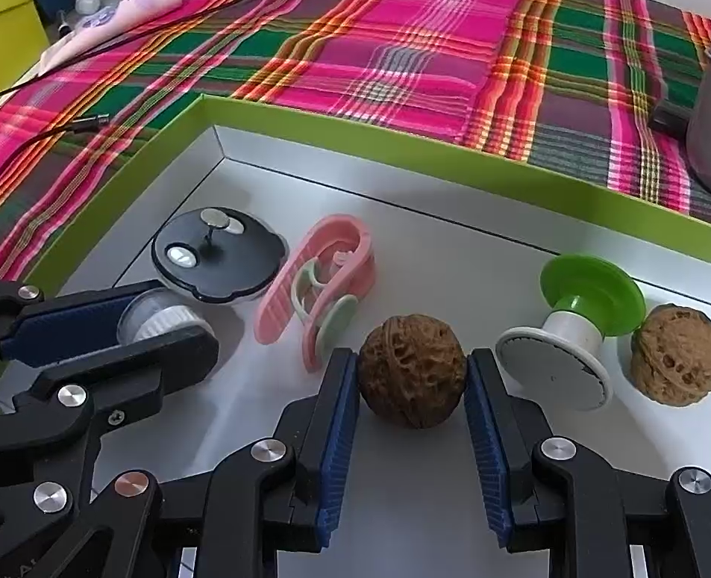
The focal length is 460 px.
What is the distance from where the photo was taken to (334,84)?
0.734ft

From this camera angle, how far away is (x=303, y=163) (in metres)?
0.17

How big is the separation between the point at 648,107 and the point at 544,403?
7.14 inches

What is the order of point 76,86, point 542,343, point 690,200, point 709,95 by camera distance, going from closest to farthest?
point 542,343, point 709,95, point 690,200, point 76,86

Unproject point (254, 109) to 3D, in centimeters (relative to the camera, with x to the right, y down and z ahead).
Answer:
(-4.0, -6.7, 16.2)

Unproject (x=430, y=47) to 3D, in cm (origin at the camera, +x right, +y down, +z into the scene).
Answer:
(4.2, -14.1, 24.1)

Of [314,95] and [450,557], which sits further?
[314,95]

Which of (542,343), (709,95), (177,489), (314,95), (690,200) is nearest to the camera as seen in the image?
(177,489)

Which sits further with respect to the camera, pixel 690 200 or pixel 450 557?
pixel 690 200

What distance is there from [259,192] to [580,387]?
13.9cm

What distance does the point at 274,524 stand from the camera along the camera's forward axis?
71 mm

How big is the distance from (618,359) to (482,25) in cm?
23.5

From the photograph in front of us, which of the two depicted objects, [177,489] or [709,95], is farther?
[709,95]

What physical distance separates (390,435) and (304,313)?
43 millimetres

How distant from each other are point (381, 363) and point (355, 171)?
0.260ft

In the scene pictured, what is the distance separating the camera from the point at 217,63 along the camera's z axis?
10.15 inches

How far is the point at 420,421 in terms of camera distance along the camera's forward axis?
11.2 cm

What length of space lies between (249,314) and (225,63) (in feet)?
0.61

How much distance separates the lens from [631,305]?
106 millimetres

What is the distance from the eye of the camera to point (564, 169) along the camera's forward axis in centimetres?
17.1

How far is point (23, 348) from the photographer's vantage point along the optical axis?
0.10m

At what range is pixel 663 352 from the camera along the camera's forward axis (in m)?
0.10

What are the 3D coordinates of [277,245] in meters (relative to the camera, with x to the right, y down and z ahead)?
(-0.027, -0.014, 0.154)
